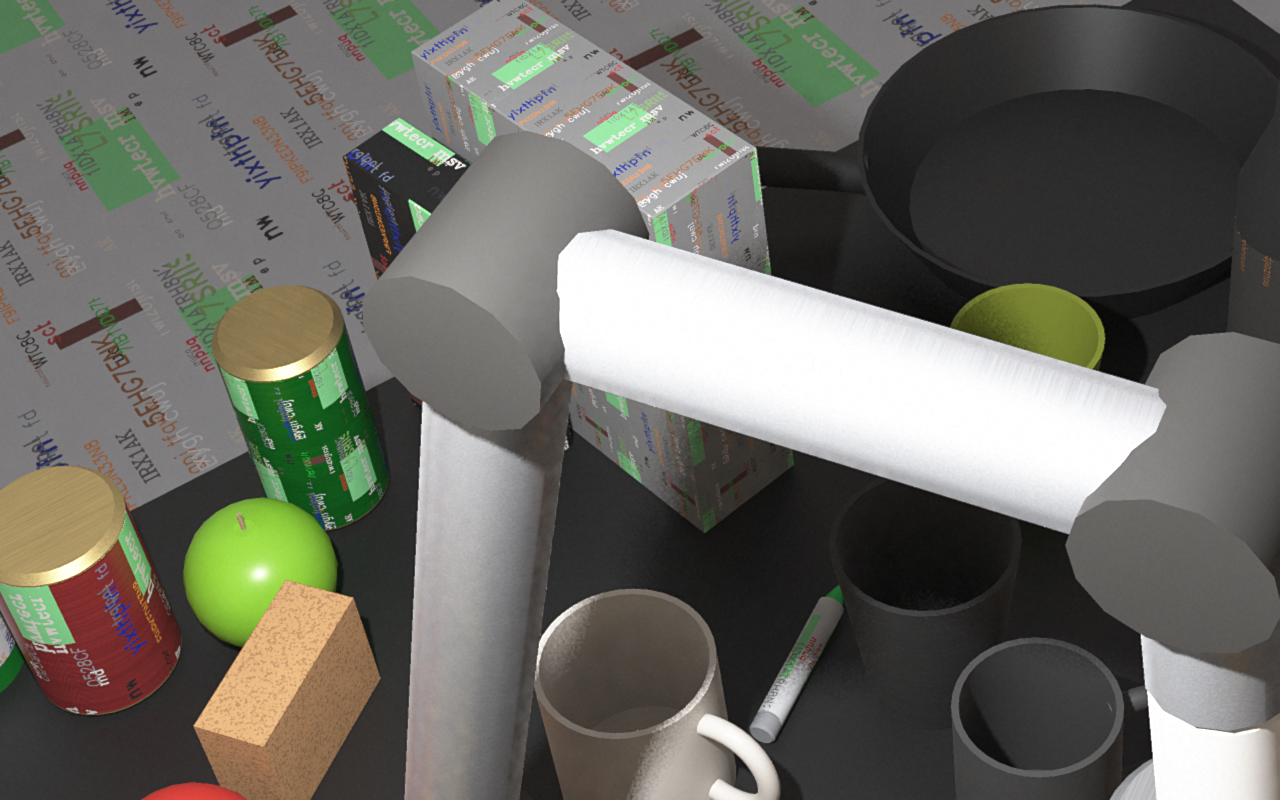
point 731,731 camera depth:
105.2 centimeters.
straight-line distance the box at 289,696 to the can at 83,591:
11.2 centimeters.
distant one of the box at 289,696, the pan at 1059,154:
The pan.
